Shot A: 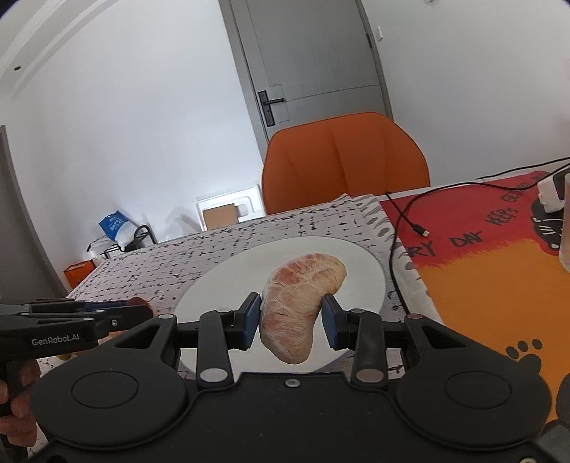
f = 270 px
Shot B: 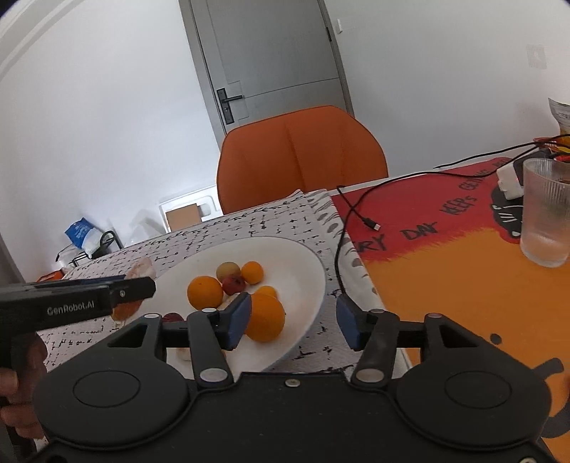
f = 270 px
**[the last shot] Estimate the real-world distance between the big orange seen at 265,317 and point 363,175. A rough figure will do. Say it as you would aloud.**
six hundred fourteen millimetres

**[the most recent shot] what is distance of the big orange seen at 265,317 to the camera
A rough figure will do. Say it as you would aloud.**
one hundred ninety-nine millimetres

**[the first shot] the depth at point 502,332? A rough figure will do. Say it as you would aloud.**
one hundred sixty-five millimetres

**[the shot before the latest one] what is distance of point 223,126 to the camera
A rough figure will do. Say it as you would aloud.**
one thousand five hundred ninety-seven millimetres

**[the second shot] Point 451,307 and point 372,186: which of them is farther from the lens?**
point 372,186

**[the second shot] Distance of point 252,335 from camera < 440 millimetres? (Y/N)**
Y

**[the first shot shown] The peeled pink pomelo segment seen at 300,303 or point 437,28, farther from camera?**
point 437,28

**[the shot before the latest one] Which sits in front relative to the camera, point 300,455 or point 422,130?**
point 300,455

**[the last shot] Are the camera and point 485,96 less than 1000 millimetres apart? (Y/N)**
Y

